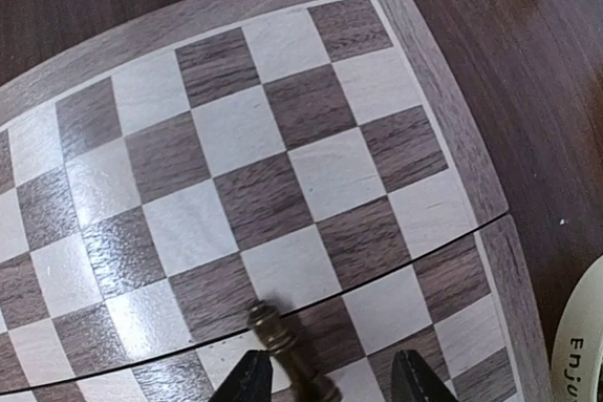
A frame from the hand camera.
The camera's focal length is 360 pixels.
- L/R offset from the gripper to the cream bowl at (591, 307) (mm): 147 right
- the cream bowl distance along gripper axis (mm): 48
